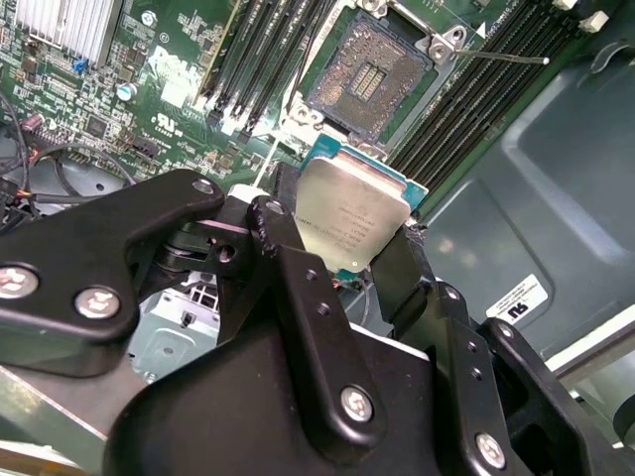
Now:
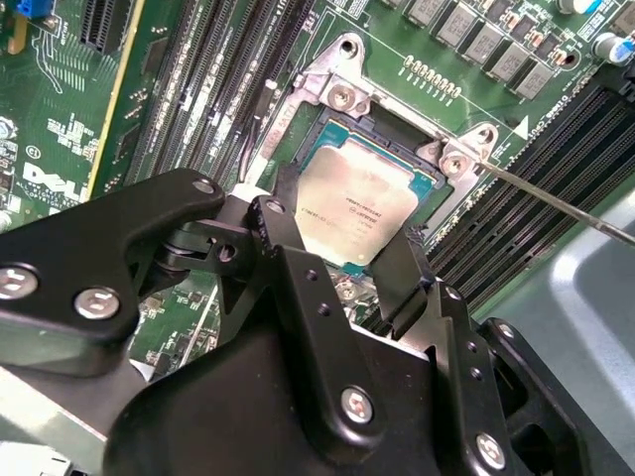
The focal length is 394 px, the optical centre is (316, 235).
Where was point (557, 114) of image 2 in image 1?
[503, 21]
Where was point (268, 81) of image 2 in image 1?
out of view
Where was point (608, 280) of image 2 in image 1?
[536, 135]
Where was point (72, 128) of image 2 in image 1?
[194, 20]
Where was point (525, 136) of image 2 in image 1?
[483, 36]
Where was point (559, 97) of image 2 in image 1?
[503, 9]
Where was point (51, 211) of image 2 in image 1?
[166, 84]
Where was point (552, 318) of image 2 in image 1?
[501, 167]
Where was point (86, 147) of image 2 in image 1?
[200, 35]
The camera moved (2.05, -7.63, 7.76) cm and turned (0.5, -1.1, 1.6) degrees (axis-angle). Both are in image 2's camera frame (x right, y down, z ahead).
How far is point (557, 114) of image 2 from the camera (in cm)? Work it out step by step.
Same point in image 1: (503, 21)
Lens distortion: small
With the camera's turn undone = (503, 21) rotated by (-0.5, 1.1, -1.6) degrees = (505, 18)
Shift in y = 18 - 114 = -96 px
Pixels from centre = 18 - 235 = -217 px
Depth = (focal length * move down - pixels from centre * move ahead) / shift = (394 * (-7.63) - (-217) * 7.76) / (-96) = (-3006.22 - (-1683.92)) / (-96) = -1322.3 / (-96) = 13.8 cm
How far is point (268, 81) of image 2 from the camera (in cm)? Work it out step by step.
Same point in image 1: out of view, so can't triangulate
Depth ≈ 12.7 cm
